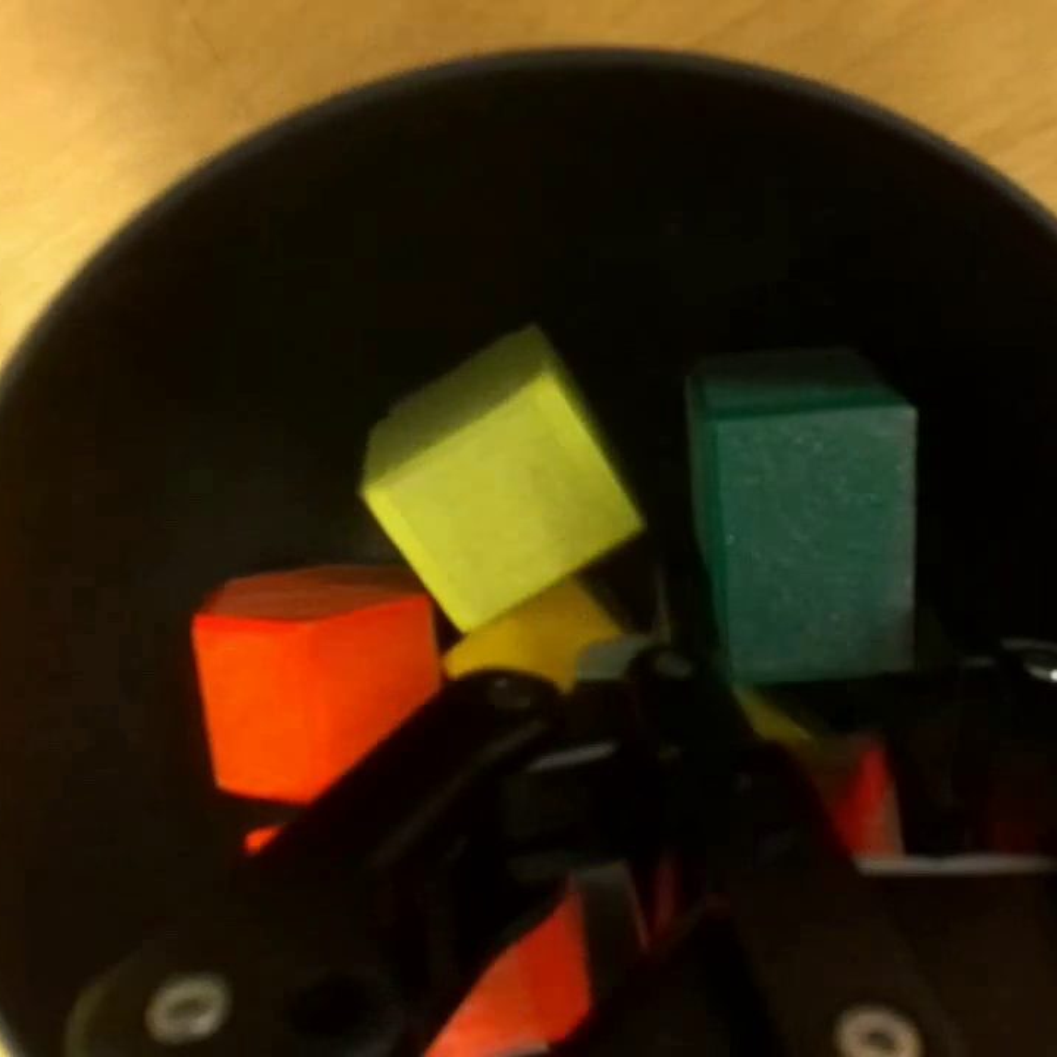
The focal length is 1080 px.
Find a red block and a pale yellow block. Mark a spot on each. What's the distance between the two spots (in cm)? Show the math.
Red block: at (314, 636), depth ≈ 15.2 cm
Pale yellow block: at (491, 489), depth ≈ 15.6 cm
Difference in the image plane ≈ 3.2 cm
Depth difference = 15.6 - 15.2 = 0.4 cm
Total distance = √(difference in the image plane² + depth difference²) = √(3.2² + 0.4²) = 3.2 cm
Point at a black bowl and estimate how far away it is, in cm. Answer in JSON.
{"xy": [674, 203], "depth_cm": 16.2}
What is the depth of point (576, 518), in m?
0.158
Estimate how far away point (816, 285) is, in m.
0.169
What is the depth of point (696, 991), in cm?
8.2
